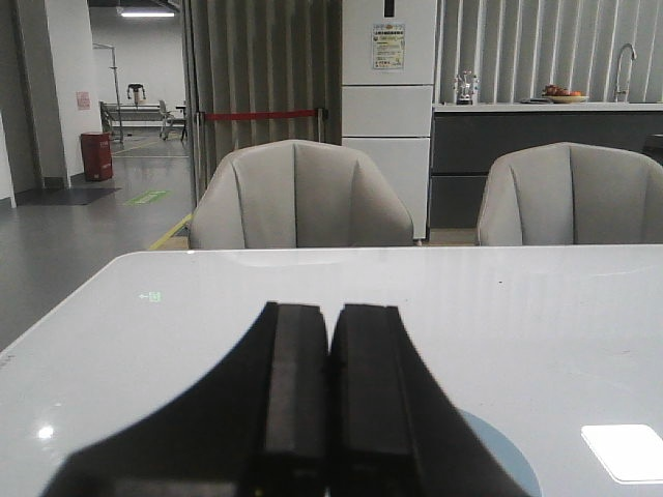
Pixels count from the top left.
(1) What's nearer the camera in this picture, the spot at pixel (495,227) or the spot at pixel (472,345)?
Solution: The spot at pixel (472,345)
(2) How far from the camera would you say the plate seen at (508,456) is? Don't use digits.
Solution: Three hundred seventy-five millimetres
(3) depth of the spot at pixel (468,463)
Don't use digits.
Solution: Sixty-nine millimetres
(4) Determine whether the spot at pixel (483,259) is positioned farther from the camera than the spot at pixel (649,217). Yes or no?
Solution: No
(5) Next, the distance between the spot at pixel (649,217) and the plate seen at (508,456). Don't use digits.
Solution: Eight hundred seventy-two millimetres
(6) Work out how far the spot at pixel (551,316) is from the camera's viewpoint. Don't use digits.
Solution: Six hundred thirty-four millimetres
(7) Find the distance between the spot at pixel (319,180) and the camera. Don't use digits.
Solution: One thousand one hundred sixty-nine millimetres
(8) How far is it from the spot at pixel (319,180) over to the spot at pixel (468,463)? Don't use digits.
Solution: One thousand one hundred ten millimetres
